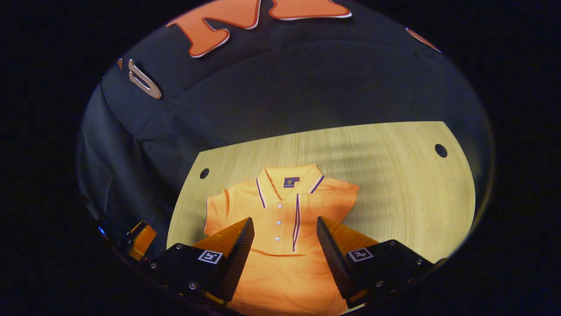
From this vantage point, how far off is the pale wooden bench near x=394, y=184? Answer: 24.3 centimetres
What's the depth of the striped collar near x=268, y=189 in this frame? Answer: 34.1 centimetres
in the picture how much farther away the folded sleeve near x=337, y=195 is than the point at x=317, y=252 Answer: 6.5 centimetres
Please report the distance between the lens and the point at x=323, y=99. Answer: 31.5 centimetres
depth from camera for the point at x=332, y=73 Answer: 23.8 centimetres
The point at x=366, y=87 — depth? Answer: 24.8 centimetres
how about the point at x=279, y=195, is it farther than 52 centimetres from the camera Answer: No
